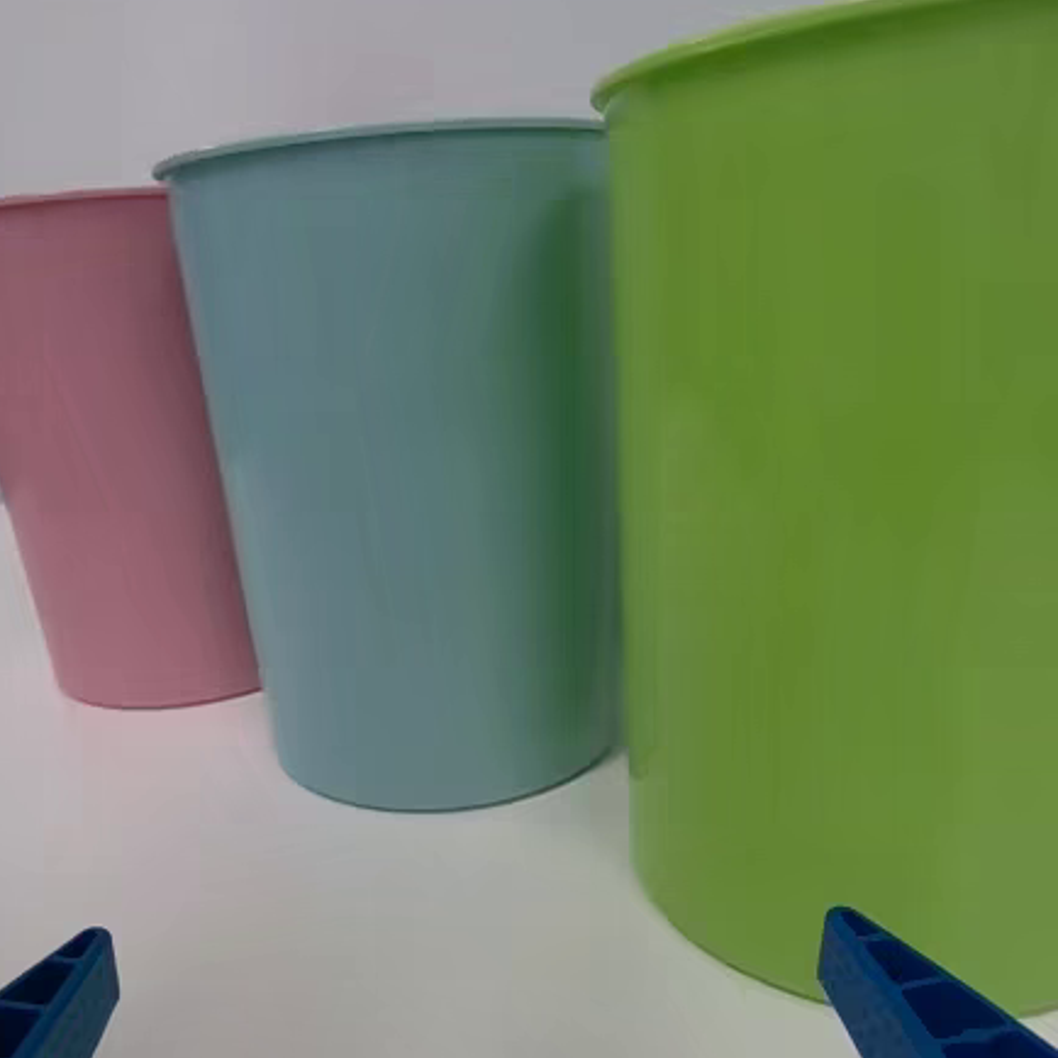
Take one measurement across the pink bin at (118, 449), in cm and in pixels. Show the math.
Physical size ≈ 22.2 cm
Opposite edges: (41, 195), (138, 707)
Size in the image = sqrt((138 - 41)^2 + (707 - 195)^2) = 521 px
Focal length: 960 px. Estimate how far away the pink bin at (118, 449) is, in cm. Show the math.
Depth = focal length * physical size / size in the image = 960 * 22.2 / 521 = 40.9 cm
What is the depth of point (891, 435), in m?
0.190
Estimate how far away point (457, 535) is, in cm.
31.4
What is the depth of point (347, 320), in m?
0.286
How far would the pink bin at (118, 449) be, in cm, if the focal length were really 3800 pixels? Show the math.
Depth = focal length * physical size / size in the image = 3800 * 22.2 / 521 = 161.9 cm
